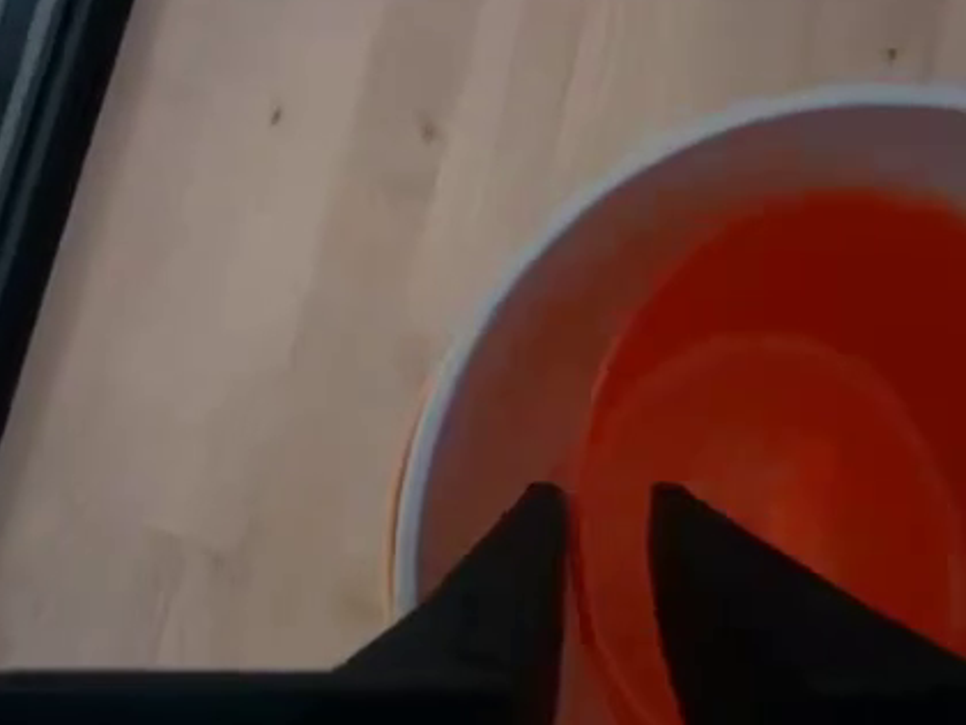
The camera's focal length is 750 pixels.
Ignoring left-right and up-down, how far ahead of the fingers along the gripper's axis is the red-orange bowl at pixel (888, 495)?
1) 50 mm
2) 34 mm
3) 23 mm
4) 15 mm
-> 1)
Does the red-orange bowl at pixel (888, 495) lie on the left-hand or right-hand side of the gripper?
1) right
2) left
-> 1)
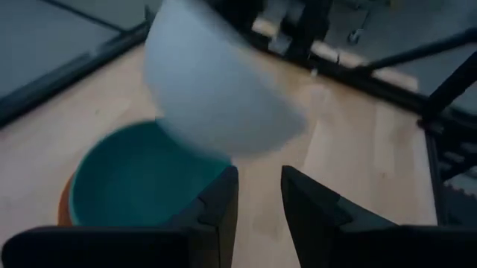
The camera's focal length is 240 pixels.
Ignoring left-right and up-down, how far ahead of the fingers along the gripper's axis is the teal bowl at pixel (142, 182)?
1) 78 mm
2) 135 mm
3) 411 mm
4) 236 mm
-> 2)
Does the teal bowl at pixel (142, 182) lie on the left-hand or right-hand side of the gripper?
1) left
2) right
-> 1)
